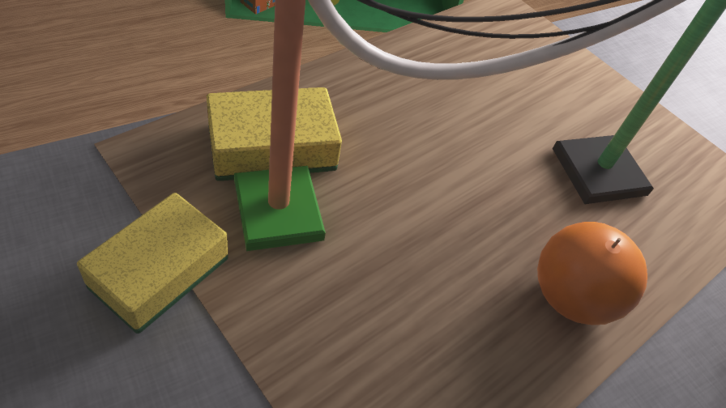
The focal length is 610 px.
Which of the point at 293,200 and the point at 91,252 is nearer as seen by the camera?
the point at 91,252

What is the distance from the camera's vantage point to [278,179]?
46.4 cm

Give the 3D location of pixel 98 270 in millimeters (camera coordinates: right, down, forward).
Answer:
(-181, 46, 415)

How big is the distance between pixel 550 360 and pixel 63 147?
0.44m

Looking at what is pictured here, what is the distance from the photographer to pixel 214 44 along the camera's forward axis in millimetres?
1618

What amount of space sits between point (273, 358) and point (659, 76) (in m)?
0.38

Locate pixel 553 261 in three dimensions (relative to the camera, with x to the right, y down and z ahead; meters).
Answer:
(0.143, 0.043, 0.457)

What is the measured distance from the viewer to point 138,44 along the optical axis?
5.168 ft

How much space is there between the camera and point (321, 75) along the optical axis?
623 millimetres

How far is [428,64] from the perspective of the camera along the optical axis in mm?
419

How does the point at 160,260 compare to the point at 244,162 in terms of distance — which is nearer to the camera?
the point at 160,260

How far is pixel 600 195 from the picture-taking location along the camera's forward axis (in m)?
0.56

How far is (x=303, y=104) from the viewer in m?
0.54

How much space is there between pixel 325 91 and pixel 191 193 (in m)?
0.15

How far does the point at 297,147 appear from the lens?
0.51m

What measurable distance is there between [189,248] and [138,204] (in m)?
0.09

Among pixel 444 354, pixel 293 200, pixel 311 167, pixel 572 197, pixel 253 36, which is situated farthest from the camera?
pixel 253 36
